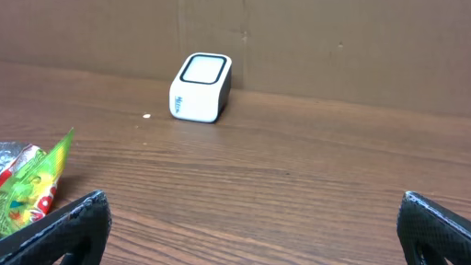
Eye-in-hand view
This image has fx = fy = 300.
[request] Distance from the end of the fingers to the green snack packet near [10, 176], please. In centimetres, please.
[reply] 33.9cm
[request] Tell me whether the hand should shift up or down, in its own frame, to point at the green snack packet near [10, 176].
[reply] down
